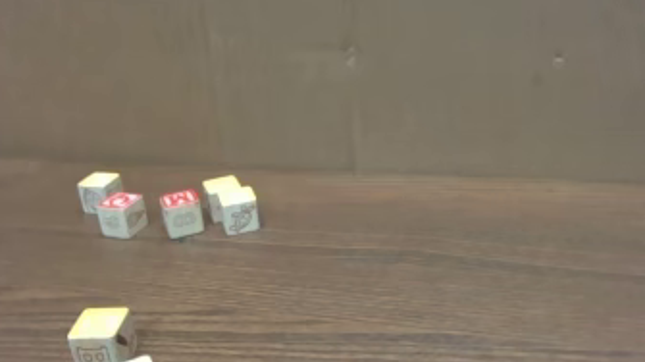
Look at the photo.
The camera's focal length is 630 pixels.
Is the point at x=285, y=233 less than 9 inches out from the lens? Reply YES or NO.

NO

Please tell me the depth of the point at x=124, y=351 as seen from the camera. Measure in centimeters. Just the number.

39.0

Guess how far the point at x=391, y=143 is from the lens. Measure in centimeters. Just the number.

62.9

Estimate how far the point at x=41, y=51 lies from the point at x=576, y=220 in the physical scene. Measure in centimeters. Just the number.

59.1

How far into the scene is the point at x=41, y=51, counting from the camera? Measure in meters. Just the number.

0.709

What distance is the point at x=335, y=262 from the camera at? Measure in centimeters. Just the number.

49.2

